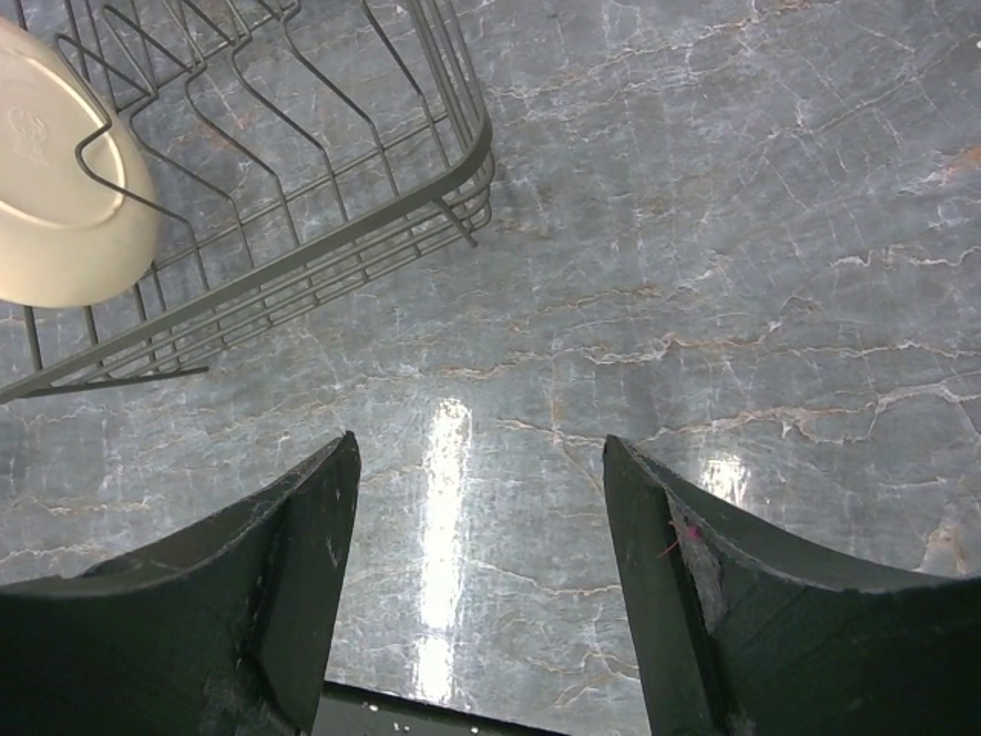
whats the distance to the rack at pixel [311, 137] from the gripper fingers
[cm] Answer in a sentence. From the end effector fingertips to the rack it is 27.1 cm.
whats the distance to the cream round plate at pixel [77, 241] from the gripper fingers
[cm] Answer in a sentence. From the end effector fingertips to the cream round plate it is 23.4 cm.
